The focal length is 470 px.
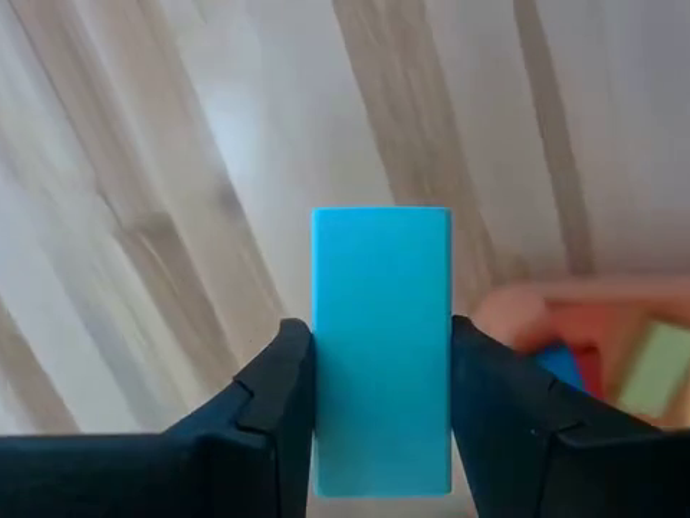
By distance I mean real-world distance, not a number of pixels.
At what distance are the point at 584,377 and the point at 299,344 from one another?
254mm

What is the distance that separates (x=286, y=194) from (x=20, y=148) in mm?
158

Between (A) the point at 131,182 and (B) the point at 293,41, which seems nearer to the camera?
(B) the point at 293,41

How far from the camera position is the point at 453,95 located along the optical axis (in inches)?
10.29

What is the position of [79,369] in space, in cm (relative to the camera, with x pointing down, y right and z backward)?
(7.4, -18.0, -30.7)

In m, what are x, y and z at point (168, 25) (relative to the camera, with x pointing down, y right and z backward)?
(-0.126, -0.095, -0.248)

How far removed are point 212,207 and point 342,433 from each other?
211 mm

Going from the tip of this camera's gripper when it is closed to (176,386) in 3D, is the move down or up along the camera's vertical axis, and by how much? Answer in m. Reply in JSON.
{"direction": "down", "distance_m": 0.067}

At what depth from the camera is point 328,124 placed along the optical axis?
0.869 feet

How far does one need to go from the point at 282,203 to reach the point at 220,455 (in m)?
0.244

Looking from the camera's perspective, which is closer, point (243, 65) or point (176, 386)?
point (243, 65)

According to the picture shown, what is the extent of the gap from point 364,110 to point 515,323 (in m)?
0.144

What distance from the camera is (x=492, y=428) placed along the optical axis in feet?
0.254

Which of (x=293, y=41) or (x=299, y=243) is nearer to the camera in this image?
(x=293, y=41)

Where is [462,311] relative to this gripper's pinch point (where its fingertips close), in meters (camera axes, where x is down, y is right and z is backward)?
(0.014, 0.068, -0.191)

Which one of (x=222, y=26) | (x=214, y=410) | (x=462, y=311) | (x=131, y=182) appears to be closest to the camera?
(x=214, y=410)

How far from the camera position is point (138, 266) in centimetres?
28.9

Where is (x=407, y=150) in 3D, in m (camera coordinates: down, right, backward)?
(-0.063, 0.036, -0.270)

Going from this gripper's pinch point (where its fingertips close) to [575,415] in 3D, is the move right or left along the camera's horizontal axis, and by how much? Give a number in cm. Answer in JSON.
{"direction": "right", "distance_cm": 2.4}

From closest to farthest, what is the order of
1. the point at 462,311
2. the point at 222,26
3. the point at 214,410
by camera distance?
the point at 214,410, the point at 222,26, the point at 462,311

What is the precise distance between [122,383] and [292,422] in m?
0.286

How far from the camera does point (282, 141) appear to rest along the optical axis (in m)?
0.268

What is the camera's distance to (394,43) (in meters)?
0.253

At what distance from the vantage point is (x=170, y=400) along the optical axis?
0.317m

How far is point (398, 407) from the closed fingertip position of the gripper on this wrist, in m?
0.018

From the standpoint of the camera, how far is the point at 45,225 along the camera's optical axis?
0.915 feet

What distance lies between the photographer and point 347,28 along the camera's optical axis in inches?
9.84
